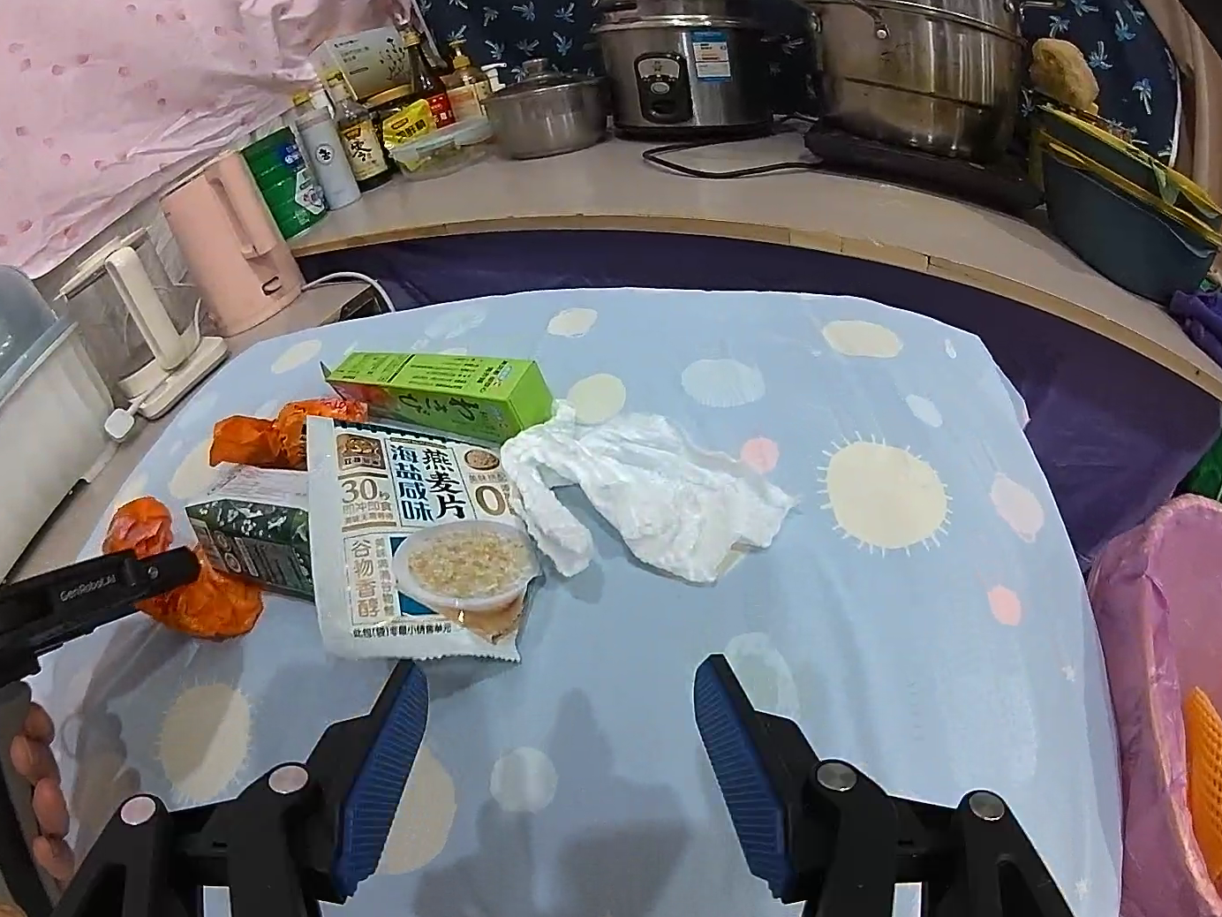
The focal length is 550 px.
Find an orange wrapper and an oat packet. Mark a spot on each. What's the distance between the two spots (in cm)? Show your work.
Orange wrapper: at (215, 605), depth ~ 23.0 cm
Oat packet: at (422, 549), depth ~ 20.7 cm
Difference in the image plane ~ 12.0 cm
Depth difference = 23.0 - 20.7 = 2.3 cm
Total distance = sqrt(difference in the image plane**2 + depth difference**2) = sqrt(12.0**2 + 2.3**2) = 12.2 cm
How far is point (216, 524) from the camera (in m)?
0.23
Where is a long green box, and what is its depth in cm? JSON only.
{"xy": [480, 397], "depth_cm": 25.4}
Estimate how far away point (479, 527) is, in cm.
22.1
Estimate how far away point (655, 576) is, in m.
0.22
